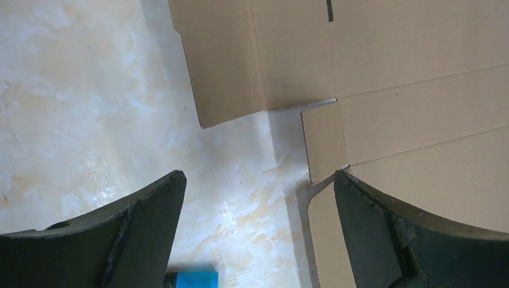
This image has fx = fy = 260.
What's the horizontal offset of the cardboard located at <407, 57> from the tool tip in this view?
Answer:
Right: 0.131m.
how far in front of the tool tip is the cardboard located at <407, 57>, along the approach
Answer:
About 0.124m.
